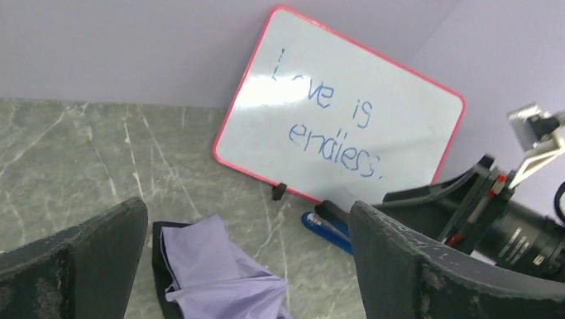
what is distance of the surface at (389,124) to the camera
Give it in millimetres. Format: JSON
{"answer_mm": 683}

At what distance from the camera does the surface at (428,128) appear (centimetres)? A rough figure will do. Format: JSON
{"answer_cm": 70}

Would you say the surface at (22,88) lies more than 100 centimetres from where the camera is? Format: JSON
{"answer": false}

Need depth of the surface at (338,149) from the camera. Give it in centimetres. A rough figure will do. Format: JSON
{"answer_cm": 67}

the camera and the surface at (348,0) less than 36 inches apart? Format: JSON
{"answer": true}

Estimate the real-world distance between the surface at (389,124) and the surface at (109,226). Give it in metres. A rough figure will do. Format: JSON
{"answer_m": 0.63}

